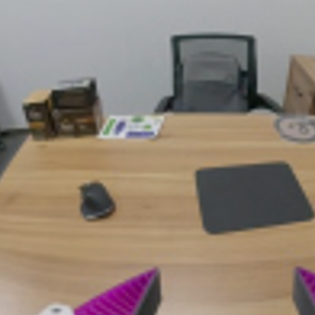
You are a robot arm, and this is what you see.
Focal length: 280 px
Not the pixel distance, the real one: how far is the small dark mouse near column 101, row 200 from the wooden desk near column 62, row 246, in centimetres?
13.6

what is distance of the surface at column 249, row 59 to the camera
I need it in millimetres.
1302

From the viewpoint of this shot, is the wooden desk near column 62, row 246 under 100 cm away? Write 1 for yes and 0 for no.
1

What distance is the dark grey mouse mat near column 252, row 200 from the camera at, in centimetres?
61.4

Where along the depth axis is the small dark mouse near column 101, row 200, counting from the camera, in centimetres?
62.7

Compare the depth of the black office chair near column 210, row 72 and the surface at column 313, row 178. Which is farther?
black office chair near column 210, row 72

